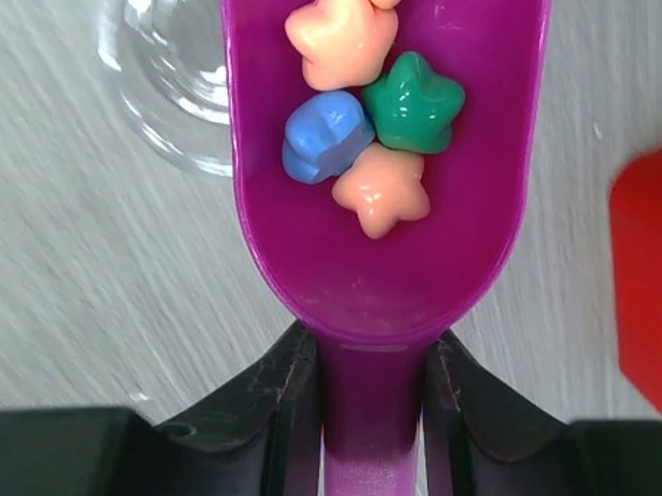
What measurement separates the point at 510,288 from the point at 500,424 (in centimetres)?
27.0

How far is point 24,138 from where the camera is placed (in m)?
0.242

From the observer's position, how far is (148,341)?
0.300 m

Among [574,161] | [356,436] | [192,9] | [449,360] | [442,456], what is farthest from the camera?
[574,161]

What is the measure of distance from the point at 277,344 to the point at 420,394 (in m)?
0.033

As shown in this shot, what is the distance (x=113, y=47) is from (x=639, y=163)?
26.2 centimetres

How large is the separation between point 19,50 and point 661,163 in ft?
0.980

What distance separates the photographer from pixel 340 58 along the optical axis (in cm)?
10.9

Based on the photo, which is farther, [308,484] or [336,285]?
[336,285]

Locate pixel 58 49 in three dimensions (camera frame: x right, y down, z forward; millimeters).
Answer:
(-102, -75, 229)

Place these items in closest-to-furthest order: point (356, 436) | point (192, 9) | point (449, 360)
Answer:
1. point (449, 360)
2. point (356, 436)
3. point (192, 9)

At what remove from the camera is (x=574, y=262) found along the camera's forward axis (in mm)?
332

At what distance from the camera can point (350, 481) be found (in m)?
0.130

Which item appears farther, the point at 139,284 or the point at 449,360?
the point at 139,284

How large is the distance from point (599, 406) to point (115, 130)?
1.195 feet

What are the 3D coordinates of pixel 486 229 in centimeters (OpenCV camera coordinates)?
(3.1, -0.4, 11.3)

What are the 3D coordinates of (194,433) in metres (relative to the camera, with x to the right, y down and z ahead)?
(-0.017, 0.023, 0.073)

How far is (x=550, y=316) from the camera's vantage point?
35.0 cm

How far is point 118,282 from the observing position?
0.281 m

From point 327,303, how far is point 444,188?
0.034 metres

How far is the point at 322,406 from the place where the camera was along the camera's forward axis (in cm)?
11.5

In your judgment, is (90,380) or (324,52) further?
(90,380)

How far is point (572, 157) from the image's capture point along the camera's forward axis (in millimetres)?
297
